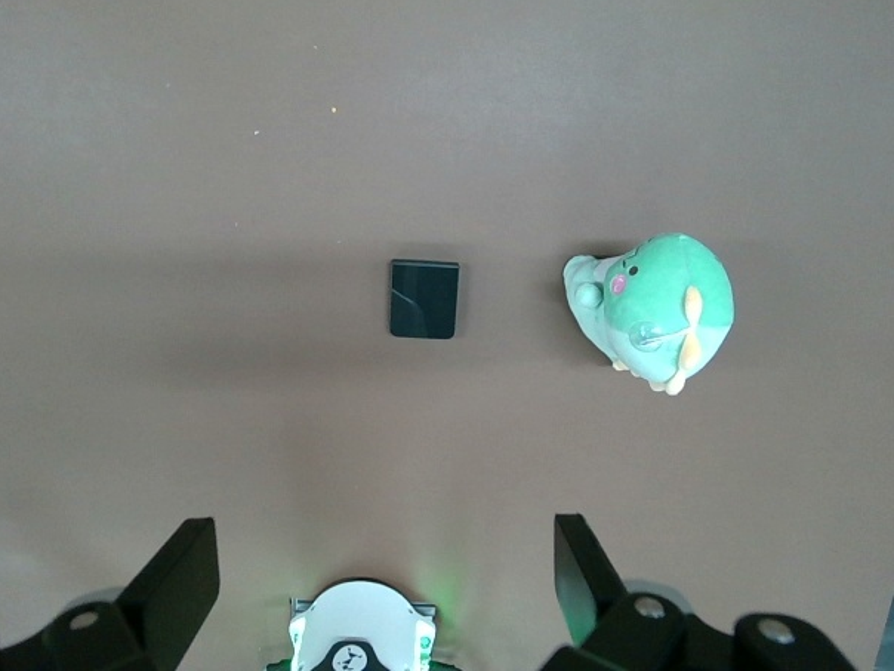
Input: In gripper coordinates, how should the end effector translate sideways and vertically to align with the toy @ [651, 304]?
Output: right by 19.4 cm; up by 3.7 cm
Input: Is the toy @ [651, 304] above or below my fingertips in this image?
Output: above
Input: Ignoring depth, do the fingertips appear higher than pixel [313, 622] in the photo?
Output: yes
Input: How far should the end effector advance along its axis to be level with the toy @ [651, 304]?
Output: 29.3 cm
